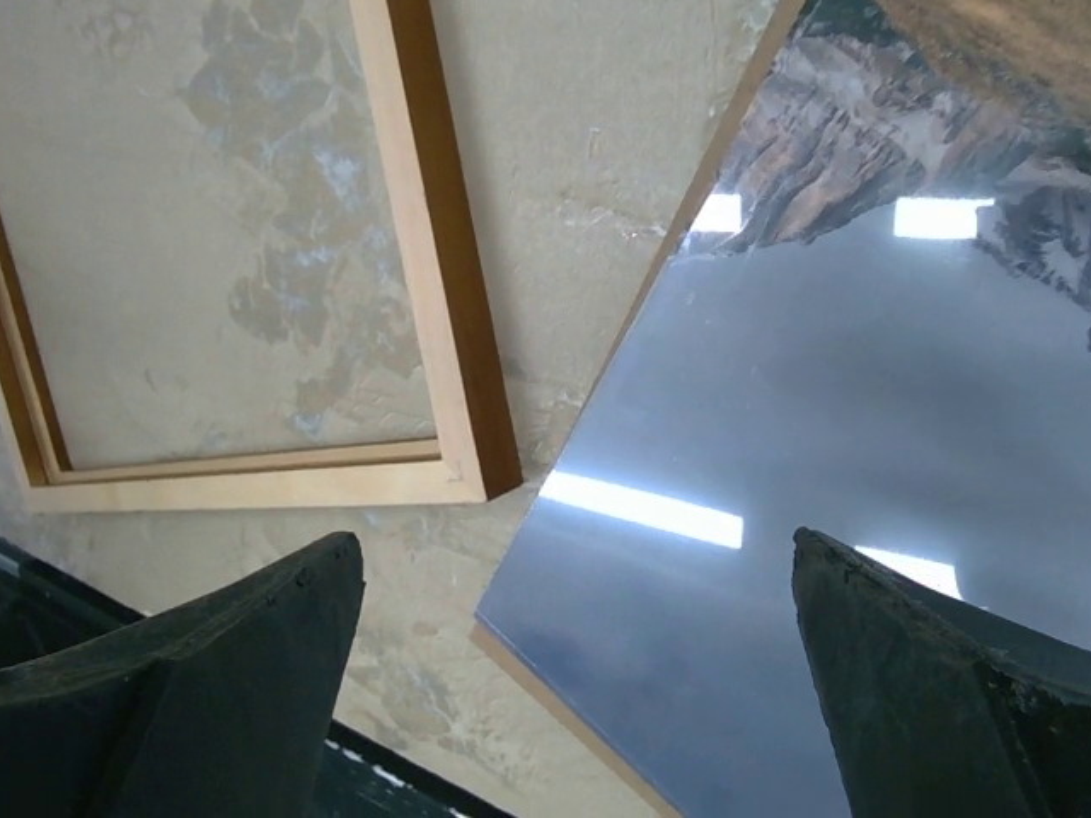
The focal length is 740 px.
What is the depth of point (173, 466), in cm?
36.0
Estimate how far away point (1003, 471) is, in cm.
17.4
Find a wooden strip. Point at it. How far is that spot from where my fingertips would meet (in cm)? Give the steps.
Where the fingertips would meet: at (573, 550), depth ≈ 14.8 cm
Wooden strip: at (396, 38), depth ≈ 21.8 cm
Ahead = object depth - fingertip depth = 21.8 - 14.8 = 7.0 cm
Right of the fingertips ≈ -5.4 cm
Down from the fingertips ≈ -13.9 cm
Straight-line distance = √(ahead² + right² + down²) = √(7.0² + (-5.4)² + (-13.9)²) = 16.5 cm
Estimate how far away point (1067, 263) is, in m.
0.159
